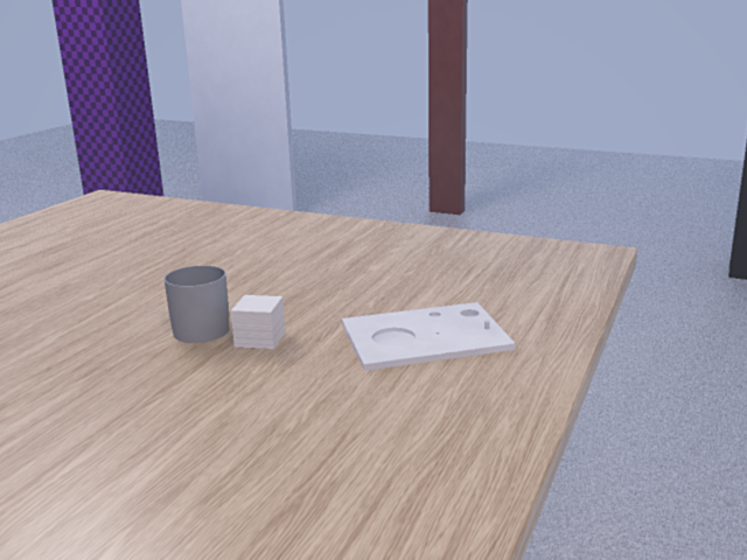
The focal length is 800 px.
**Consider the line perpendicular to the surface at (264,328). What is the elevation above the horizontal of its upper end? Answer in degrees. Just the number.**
0

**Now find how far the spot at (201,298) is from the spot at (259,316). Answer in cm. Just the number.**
7.2

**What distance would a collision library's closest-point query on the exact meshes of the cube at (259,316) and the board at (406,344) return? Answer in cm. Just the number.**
6.9

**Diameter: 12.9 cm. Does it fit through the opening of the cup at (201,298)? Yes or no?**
no

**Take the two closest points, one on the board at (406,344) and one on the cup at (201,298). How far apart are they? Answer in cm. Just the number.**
13.3

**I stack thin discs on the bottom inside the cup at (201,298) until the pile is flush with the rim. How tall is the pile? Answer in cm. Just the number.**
6.4

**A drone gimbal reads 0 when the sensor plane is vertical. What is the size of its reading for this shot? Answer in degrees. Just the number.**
21

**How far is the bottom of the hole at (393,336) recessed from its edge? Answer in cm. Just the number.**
0.5

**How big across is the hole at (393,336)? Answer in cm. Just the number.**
5.1

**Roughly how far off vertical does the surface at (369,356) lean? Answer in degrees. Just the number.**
89

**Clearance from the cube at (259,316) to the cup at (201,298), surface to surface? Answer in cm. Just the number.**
2.0

